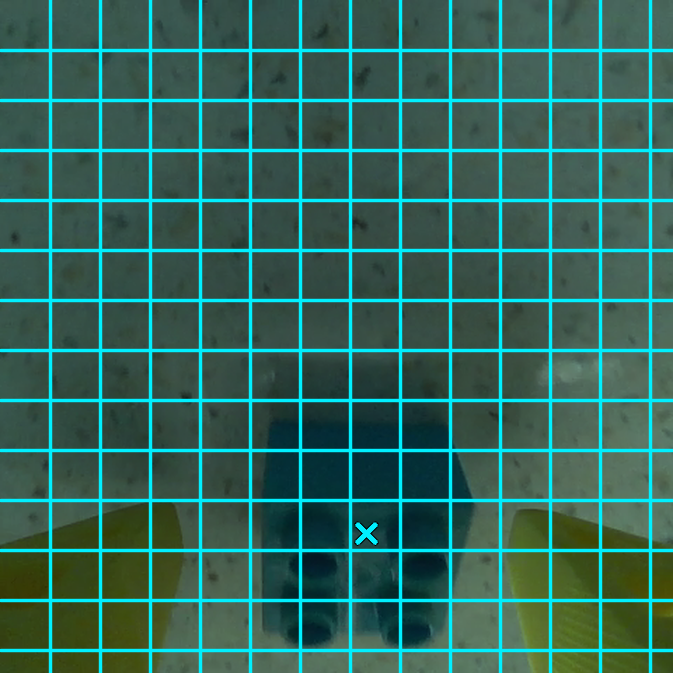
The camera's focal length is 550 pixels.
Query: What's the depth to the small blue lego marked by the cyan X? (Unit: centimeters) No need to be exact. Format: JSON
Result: {"value_cm": 8}
